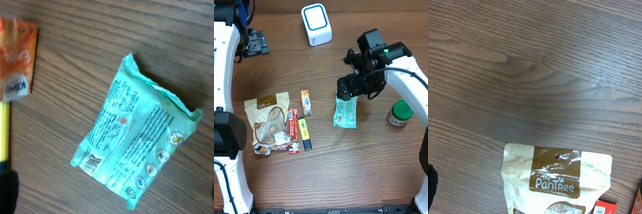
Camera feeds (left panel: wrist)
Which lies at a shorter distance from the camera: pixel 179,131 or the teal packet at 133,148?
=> pixel 179,131
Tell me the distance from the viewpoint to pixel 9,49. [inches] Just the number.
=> 7.1
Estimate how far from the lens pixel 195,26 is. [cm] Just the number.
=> 15.7
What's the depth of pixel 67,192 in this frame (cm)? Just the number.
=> 24.3
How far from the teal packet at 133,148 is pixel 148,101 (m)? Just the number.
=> 0.045
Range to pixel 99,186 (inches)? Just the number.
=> 8.9
